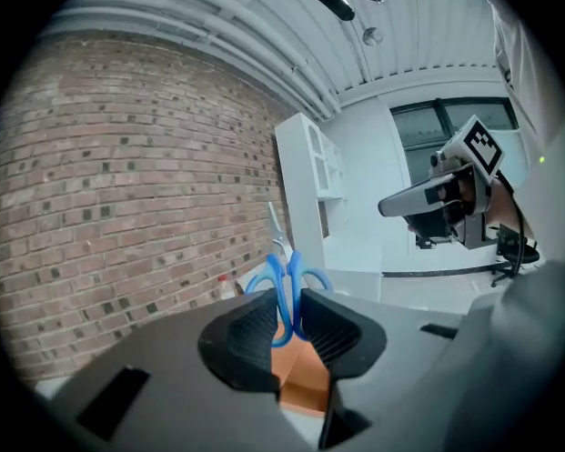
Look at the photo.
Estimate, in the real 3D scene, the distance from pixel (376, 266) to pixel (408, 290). 48.3 in
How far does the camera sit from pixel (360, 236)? 72.7 in
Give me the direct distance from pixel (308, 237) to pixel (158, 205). 35.5 in
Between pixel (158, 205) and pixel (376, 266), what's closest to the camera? pixel (158, 205)
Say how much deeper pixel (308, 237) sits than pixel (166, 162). 19.9 in
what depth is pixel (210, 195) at 25.9 in
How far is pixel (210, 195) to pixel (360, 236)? 76.9 in
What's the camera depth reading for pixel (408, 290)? 50.7 in
